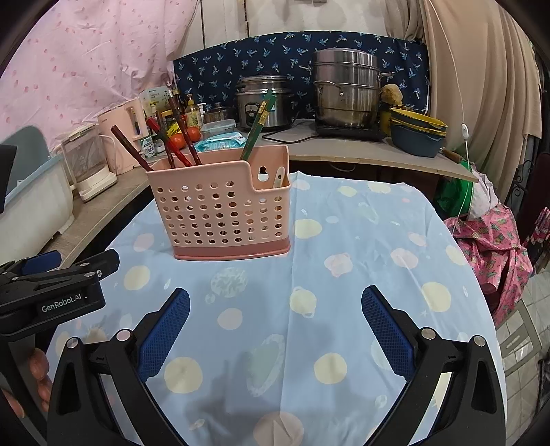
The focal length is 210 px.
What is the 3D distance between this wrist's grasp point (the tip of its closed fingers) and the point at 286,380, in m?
0.12

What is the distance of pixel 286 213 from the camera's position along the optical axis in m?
0.28

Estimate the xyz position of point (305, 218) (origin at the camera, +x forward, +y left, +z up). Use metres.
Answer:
(0.378, -0.052, 0.021)

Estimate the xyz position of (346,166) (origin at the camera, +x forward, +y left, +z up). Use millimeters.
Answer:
(605, -214, 194)

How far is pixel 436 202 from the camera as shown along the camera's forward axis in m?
0.72

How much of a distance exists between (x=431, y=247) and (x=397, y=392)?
25.3 cm

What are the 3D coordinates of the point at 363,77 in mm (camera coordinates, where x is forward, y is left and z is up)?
(568, -311, 551)

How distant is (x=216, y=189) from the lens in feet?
0.79

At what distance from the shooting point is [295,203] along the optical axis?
41.8 cm

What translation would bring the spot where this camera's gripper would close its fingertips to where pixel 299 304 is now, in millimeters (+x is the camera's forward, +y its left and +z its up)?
(113, -27, -52)

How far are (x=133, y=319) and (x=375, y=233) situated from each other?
15.65 inches

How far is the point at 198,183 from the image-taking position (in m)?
0.23

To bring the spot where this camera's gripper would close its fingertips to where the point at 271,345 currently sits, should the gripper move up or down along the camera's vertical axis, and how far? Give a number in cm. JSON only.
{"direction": "down", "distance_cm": 8.7}

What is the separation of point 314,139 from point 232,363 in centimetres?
73.9

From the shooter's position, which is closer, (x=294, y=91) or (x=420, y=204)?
(x=420, y=204)

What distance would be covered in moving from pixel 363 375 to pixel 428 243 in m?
0.26

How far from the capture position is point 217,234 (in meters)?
0.28

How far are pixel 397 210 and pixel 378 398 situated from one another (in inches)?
13.95

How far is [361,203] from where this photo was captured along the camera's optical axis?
0.41 m

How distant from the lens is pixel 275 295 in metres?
0.25

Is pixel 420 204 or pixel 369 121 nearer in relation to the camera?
pixel 420 204

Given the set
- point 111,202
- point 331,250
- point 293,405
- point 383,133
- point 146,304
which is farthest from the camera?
point 383,133

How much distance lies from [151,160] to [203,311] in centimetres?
63.3

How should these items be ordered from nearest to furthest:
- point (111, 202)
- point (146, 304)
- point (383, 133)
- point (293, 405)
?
point (293, 405) < point (146, 304) < point (111, 202) < point (383, 133)

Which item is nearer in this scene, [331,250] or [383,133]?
[331,250]

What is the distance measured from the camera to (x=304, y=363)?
185mm

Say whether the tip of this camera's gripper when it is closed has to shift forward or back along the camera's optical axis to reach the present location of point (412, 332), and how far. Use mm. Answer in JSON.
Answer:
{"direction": "back", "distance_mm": 63}
